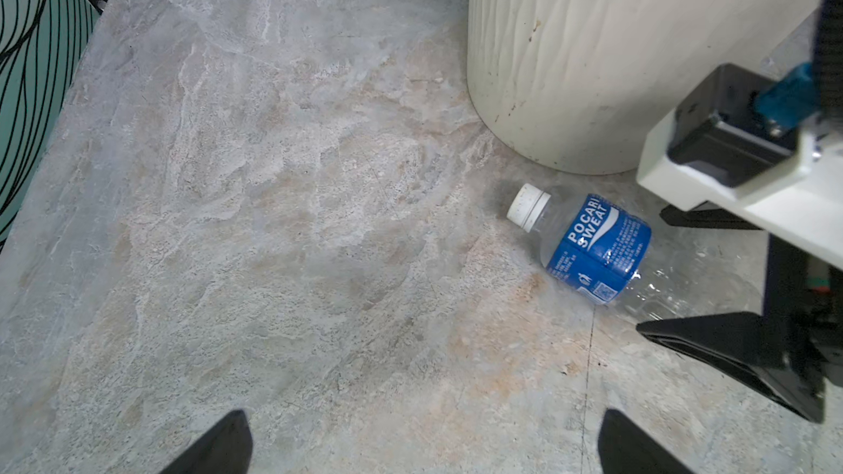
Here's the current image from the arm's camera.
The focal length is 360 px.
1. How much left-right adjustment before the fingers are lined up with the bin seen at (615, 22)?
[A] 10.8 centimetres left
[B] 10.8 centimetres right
[B] 10.8 centimetres right
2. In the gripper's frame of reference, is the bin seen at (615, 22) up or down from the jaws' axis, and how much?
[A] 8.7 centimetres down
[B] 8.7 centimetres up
[B] 8.7 centimetres up
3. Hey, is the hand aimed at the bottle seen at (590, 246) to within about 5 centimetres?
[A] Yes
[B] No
[B] No
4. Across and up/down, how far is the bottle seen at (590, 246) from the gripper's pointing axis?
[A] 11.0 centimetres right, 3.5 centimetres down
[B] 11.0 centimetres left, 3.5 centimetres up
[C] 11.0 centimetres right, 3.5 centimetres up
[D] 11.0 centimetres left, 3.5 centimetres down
[A] 11.0 centimetres right, 3.5 centimetres down
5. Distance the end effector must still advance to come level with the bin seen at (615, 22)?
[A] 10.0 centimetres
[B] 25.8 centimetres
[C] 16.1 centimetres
[C] 16.1 centimetres
